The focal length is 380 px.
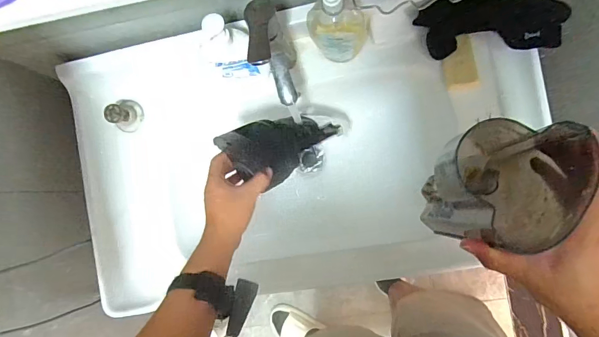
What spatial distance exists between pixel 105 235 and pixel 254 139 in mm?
353

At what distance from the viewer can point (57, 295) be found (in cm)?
71.0

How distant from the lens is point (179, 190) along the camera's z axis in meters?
0.761

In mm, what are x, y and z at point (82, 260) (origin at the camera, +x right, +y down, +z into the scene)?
(-431, 183, 759)

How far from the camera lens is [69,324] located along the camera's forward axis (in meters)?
0.741

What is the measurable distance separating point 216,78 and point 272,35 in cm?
27.1

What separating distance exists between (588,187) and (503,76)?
40.1 cm

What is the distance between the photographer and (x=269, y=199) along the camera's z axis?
0.834 m

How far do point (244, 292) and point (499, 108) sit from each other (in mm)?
508

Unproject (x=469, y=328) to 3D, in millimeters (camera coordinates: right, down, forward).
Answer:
(304, 285, 674)

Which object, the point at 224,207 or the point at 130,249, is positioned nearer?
the point at 224,207

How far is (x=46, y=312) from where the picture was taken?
2.253 feet

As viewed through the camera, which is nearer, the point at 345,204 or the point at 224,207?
the point at 224,207

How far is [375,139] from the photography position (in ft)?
2.530

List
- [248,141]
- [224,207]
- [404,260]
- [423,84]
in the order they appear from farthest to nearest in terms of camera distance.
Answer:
[404,260] > [423,84] > [248,141] > [224,207]

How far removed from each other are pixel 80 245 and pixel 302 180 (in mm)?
464

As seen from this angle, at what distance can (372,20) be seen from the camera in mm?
666

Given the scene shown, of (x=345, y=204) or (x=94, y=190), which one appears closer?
(x=94, y=190)

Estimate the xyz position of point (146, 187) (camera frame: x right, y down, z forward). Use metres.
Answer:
(-0.299, 0.038, 0.749)

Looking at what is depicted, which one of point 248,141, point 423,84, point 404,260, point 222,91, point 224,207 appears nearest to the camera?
point 224,207

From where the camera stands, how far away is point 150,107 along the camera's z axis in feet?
2.453

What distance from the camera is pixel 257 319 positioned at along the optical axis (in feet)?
4.741

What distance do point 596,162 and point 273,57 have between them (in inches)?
16.47
